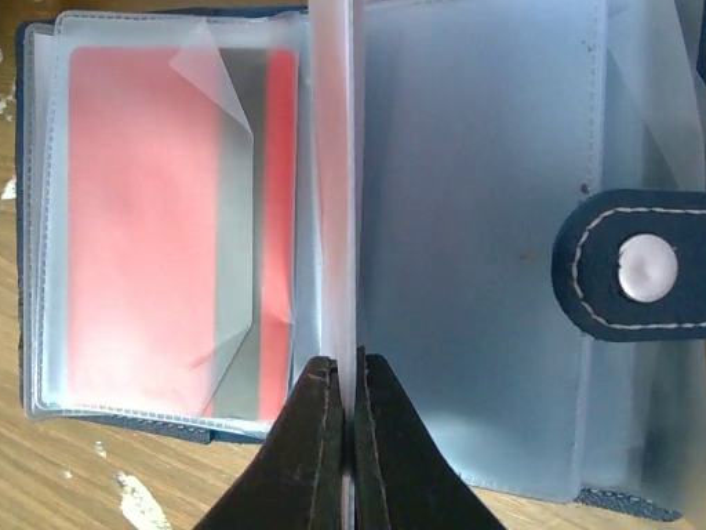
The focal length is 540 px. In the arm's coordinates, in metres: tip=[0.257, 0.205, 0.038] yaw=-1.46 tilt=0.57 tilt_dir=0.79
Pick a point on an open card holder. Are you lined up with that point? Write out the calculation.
Open card holder: at (654, 271)
Going straight down, the gripper lands at: (373, 363)
Offset right in the picture ≈ 0.048 m
Offset up in the picture ≈ 0.023 m
Picture right, in the arm's axes = (cos(yaw), sin(yaw)) = (cos(-1.46), sin(-1.46)) = (0.111, -0.994)
Picture up, in the arm's axes = (-sin(yaw), cos(yaw)) = (0.994, 0.111)
Move = offset right · picture right + offset up · picture up = 0.048 · (0.111, -0.994) + 0.023 · (0.994, 0.111) = (0.028, -0.045) m
Goal = tip + move = (0.257, 0.205) + (0.028, -0.045) = (0.285, 0.160) m
Length of the move = √(0.028² + (-0.045)²) = 0.053 m
Lined up (within 0.02 m)? 0.053 ≥ 0.02, so no
